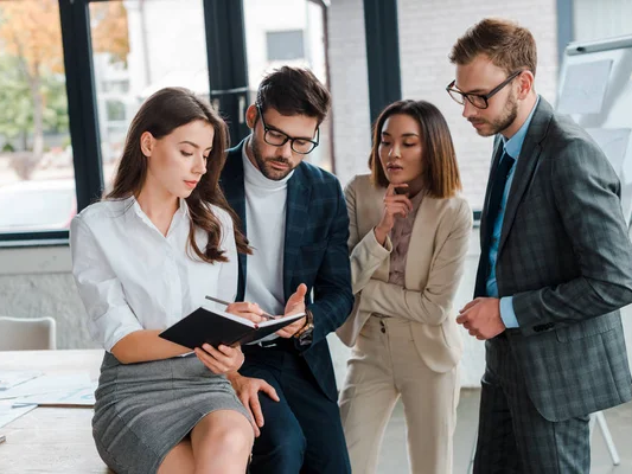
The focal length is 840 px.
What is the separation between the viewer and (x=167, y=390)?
206 centimetres

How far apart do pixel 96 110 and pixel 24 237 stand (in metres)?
0.92

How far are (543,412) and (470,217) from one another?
0.84m

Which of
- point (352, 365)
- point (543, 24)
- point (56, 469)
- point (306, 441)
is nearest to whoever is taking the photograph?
point (56, 469)

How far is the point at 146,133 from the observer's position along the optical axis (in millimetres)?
2179

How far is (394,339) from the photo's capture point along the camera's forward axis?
276 centimetres

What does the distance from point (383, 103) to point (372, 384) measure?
7.78 feet

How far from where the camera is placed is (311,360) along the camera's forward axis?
2.51m

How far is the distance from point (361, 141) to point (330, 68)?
47cm

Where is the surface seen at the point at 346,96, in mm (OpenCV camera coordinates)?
(180, -820, 4898)

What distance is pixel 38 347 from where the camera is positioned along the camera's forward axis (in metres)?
3.43

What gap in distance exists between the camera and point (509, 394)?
7.58 ft

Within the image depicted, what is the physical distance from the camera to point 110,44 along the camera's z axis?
197 inches

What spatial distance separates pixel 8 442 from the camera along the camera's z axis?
7.07 feet

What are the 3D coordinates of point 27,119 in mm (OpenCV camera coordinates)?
(-1778, -728, 5146)

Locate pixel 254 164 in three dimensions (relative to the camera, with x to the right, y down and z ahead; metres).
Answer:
(-0.19, -0.22, 2.54)

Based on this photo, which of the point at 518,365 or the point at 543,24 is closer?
the point at 518,365

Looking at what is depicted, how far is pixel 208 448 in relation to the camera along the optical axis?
5.97 feet

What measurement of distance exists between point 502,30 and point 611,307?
778 millimetres

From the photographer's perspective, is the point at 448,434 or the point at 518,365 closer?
the point at 518,365

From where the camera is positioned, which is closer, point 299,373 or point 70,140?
point 299,373

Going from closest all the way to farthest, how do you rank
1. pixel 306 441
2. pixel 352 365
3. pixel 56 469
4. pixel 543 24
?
pixel 56 469
pixel 306 441
pixel 352 365
pixel 543 24

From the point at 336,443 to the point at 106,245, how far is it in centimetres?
87
